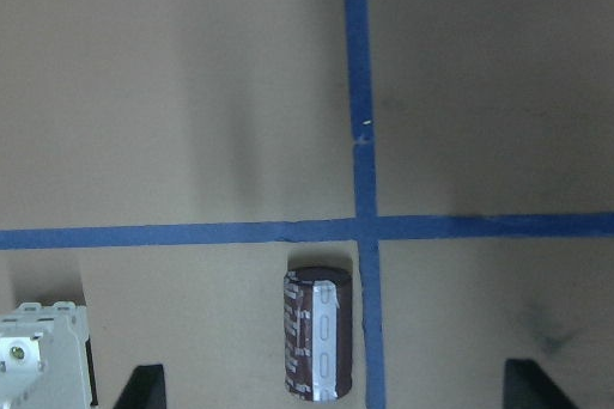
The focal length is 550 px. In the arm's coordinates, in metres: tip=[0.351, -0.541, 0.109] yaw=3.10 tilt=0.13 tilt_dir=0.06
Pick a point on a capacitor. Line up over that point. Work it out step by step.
Capacitor: at (316, 291)
Where the gripper would land: (340, 284)
Gap right in the image ≈ -0.011 m
Gap up in the image ≈ -0.001 m
Image right, in the arm's axes = (cos(yaw), sin(yaw)) = (cos(3.10), sin(3.10)) = (-0.999, 0.042)
Image up, in the arm's axes = (-sin(yaw), cos(yaw)) = (-0.042, -0.999)
Move = gap right × image right + gap up × image up = -0.011 × (-0.999, 0.042) + (-0.001) × (-0.042, -0.999) = (0.011, 0.001) m
Goal = tip + move = (0.351, -0.541) + (0.011, 0.001) = (0.362, -0.540) m
Length of the move = √(0.011² + 0.001²) = 0.011 m
Lined up to begin with (within 0.02 m)? 0.011 < 0.02, so yes
